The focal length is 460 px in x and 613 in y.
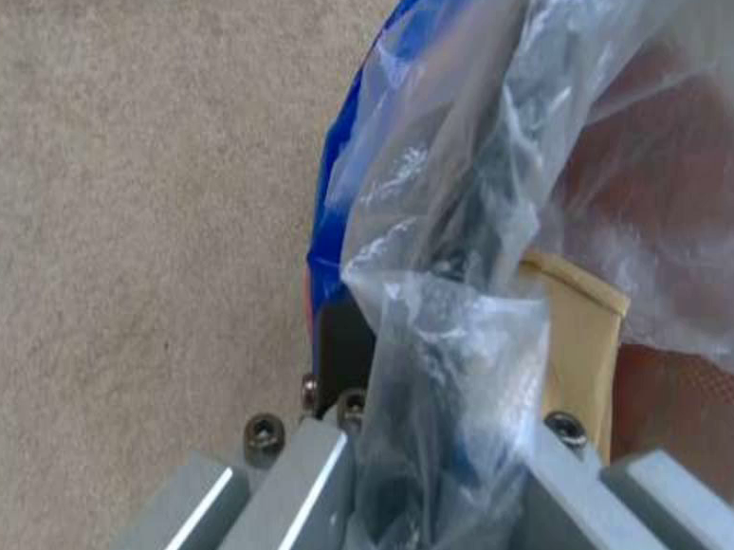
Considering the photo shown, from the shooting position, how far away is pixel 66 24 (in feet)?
1.082

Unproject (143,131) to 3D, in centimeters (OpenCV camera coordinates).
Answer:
(-17.0, -8.2, 34.1)

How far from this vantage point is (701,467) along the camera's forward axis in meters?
0.194

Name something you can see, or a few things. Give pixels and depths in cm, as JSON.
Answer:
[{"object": "brown paper bag", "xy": [579, 349], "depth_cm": 16.4}]

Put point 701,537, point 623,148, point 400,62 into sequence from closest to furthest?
point 701,537 < point 400,62 < point 623,148

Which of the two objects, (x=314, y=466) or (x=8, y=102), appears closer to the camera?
(x=314, y=466)

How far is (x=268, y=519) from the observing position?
7.0 cm

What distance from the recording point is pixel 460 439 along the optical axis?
0.258 ft

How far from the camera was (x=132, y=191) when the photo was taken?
0.335 m

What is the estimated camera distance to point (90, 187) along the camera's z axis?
12.81 inches

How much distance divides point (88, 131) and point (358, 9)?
23.3 cm

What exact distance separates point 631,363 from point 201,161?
0.299 metres

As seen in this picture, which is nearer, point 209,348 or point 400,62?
point 400,62

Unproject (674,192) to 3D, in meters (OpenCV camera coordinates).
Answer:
(0.111, -0.022, 0.175)

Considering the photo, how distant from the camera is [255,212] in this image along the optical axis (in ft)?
1.191

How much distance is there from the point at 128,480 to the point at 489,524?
0.316 meters

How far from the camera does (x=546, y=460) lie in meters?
0.081

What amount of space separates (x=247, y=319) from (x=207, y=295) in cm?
3.3
